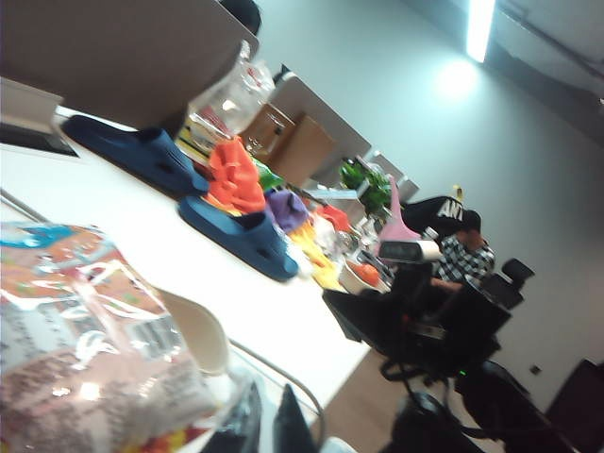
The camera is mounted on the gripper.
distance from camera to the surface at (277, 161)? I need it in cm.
around 145cm

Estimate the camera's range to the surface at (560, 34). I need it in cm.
around 363cm

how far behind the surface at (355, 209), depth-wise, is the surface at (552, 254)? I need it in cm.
around 308cm

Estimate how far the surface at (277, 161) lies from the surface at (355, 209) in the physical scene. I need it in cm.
around 33cm

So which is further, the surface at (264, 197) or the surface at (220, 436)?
the surface at (264, 197)

